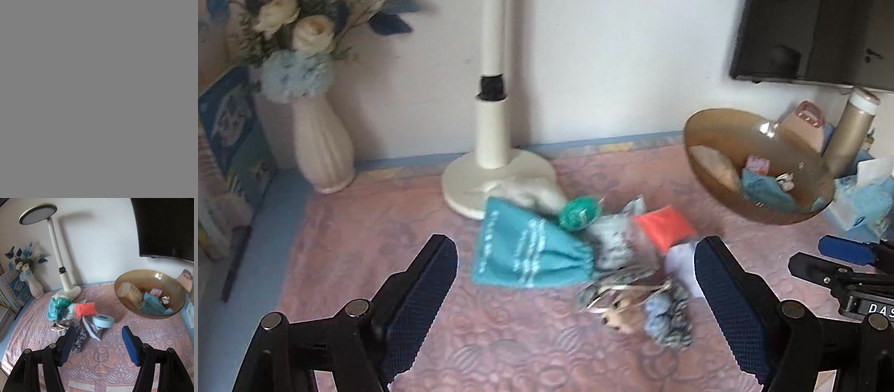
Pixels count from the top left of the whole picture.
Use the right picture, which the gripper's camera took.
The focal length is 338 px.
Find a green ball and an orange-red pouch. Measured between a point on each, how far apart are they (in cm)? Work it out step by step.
Green ball: at (579, 212), depth ~ 31.1 cm
Orange-red pouch: at (664, 226), depth ~ 32.9 cm
Offset across the image ~ 9.0 cm
Depth offset = 32.9 - 31.1 = 1.8 cm
Total distance = sqrt(offset across the image**2 + depth offset**2) = sqrt(9.0**2 + 1.8**2) = 9.2 cm
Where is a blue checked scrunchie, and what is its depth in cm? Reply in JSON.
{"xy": [667, 321], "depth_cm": 26.5}
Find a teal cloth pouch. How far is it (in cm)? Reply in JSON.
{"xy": [530, 250], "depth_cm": 31.4}
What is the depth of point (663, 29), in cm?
51.5
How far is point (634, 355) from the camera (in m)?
0.268
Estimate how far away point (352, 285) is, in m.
0.281
